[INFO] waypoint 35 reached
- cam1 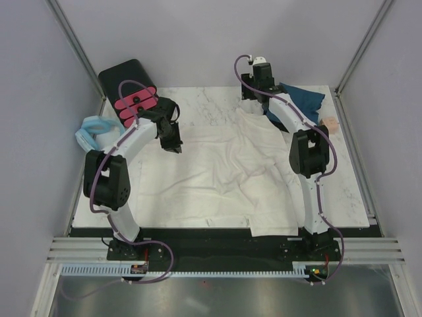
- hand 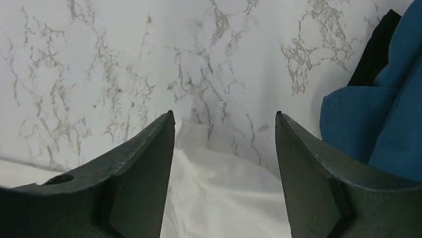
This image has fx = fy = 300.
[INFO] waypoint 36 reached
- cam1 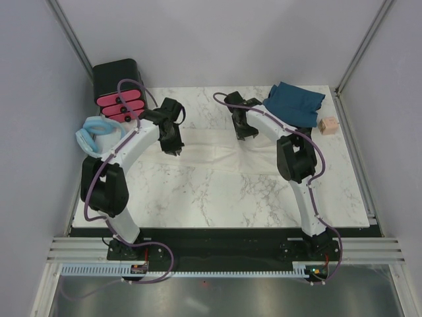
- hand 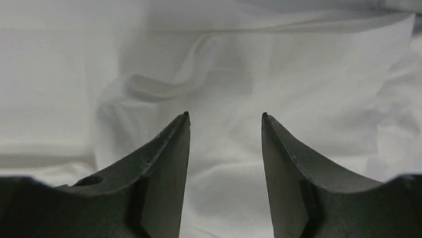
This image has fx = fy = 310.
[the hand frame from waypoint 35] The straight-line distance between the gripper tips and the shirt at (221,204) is 15.1 cm.
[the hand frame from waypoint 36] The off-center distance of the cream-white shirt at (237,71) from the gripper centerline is 0.8 cm to the right.
